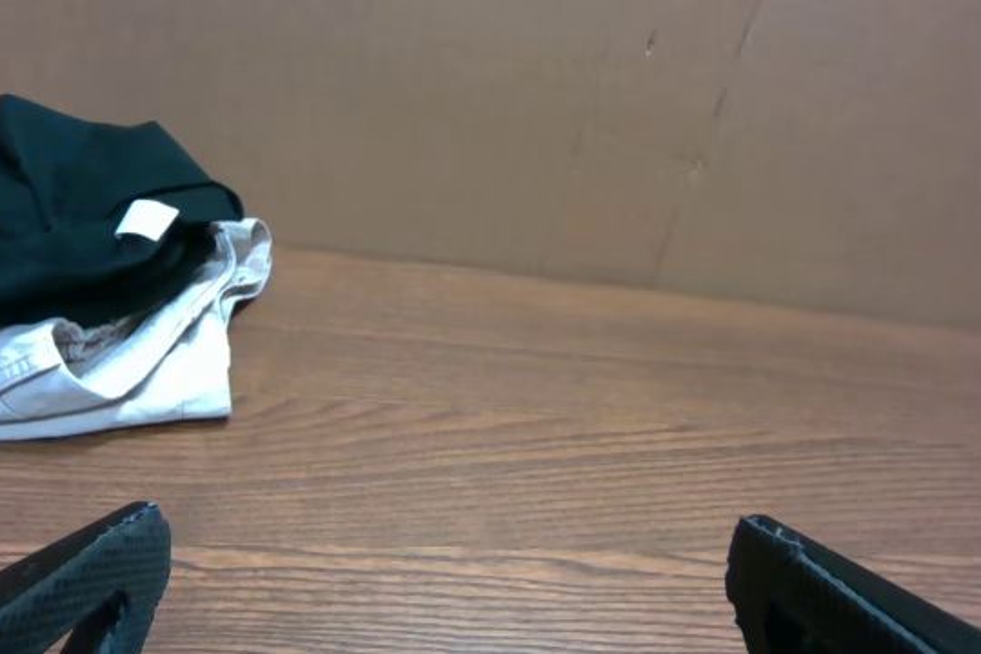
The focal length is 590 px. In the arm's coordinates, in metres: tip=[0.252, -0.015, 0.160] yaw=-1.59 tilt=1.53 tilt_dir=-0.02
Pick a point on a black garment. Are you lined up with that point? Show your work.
Black garment: pixel (0, 253)
Going straight down, the gripper lands: below the image
Gap right in the image ≈ -0.213 m
Gap up in the image ≈ 0.200 m
Image right, in the arm's axes = (cos(yaw), sin(yaw)) = (cos(-1.59), sin(-1.59)) = (-0.019, -1.000)
Image up, in the arm's axes = (-sin(yaw), cos(yaw)) = (1.000, -0.019)
Move = gap right × image right + gap up × image up = -0.213 × (-0.019, -1.000) + 0.200 × (1.000, -0.019) = (0.204, 0.209) m
Target = tip + move = (0.252, -0.015) + (0.204, 0.209) = (0.456, 0.194) m
Distance to move = √(0.204² + 0.209²) = 0.292 m
Lined up (within 0.02 m)? 0.292 ≥ 0.02, so no
